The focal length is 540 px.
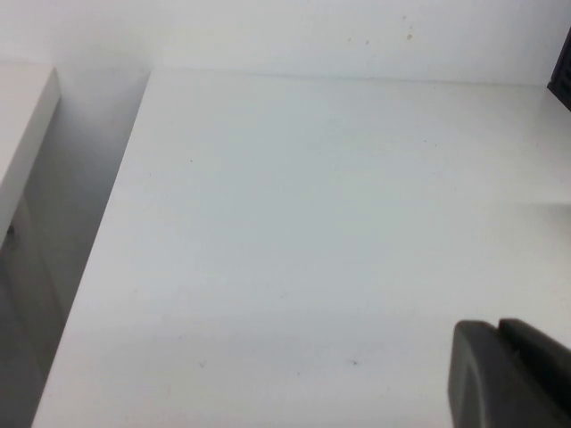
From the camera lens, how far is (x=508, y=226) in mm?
408

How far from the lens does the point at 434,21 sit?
1.792 feet

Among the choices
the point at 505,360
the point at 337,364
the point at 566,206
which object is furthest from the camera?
the point at 566,206

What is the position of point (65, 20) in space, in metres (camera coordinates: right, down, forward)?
(-0.205, -0.190, 0.515)

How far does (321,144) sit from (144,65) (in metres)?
0.211

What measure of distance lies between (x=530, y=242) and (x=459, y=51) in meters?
0.261

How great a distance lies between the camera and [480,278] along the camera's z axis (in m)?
0.358

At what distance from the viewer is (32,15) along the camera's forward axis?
509 millimetres

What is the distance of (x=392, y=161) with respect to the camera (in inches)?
18.23

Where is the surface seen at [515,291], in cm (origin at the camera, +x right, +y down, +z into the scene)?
(15.1, 4.5, 35.2)

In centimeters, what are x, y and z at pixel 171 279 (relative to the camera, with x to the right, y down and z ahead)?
(-6.8, 3.6, 33.1)

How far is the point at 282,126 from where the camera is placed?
0.490 metres

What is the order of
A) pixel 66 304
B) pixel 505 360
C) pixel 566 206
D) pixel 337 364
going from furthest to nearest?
1. pixel 66 304
2. pixel 566 206
3. pixel 337 364
4. pixel 505 360

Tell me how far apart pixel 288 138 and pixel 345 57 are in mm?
145

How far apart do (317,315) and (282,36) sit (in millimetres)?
331

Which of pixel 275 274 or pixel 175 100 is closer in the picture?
pixel 275 274

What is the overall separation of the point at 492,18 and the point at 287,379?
0.443 m

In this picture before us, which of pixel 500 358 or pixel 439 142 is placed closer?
pixel 500 358

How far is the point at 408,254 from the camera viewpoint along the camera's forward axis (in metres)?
0.371

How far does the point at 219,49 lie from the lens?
1.796 ft

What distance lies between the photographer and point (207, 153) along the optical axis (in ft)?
1.457

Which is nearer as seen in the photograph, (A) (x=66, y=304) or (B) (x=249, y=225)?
(B) (x=249, y=225)

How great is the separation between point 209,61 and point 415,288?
33.5 centimetres
